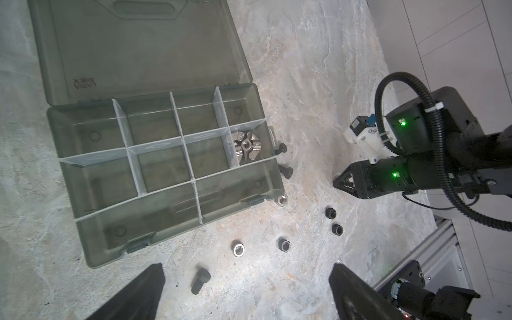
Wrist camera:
On a slide of this picture viewed from its printed side, which way from the black screw near (203, 275) is the black hex nut near (336, 228), right or left?
right
Would pulling the black hex nut near (336, 228) to the right bring it closer to the centre of the photo?
no
Would shifting the gripper slightly rightward, as seen by the camera, bring it nearer to the black screw near (203, 275)?
no
